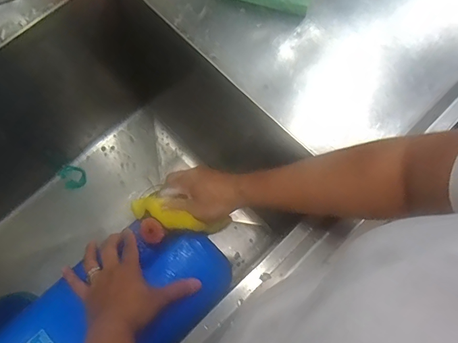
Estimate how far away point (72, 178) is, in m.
0.874
